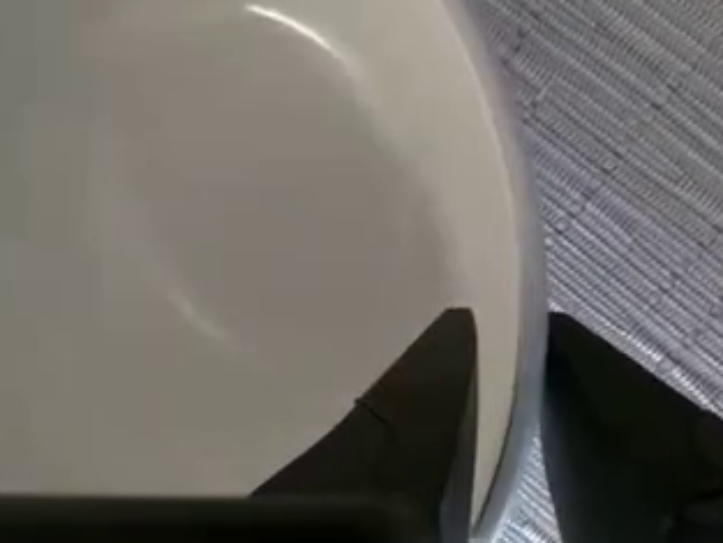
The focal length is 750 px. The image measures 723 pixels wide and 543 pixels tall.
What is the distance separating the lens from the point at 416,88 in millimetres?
131

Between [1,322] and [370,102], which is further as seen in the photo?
[1,322]

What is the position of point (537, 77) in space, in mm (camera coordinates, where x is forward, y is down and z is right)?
(140, -38, 34)

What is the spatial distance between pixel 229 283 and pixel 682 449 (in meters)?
0.111

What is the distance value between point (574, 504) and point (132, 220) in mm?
114

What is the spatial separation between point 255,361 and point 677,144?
9.5 centimetres

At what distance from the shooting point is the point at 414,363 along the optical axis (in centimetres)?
8.6

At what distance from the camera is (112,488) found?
15.7 cm

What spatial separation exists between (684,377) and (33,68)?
0.477 ft

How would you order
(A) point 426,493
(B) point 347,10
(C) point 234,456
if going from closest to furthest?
(A) point 426,493, (B) point 347,10, (C) point 234,456

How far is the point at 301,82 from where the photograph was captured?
14.5 cm

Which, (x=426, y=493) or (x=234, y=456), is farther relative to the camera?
(x=234, y=456)

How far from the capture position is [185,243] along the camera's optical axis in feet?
0.533

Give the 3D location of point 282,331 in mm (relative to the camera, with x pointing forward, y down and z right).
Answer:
(158, 12, -16)

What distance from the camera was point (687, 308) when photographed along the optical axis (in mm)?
140

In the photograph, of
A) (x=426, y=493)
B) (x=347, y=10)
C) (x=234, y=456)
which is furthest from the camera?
(x=234, y=456)

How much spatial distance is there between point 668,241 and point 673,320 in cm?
1.6

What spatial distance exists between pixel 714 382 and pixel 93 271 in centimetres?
13.0

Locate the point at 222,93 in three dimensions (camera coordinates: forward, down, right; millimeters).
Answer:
(152, -36, -27)

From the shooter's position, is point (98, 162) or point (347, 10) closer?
point (347, 10)

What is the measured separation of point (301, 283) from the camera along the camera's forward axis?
0.505ft

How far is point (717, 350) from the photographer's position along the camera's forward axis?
0.458 feet

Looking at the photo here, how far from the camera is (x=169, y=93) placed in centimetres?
15.6
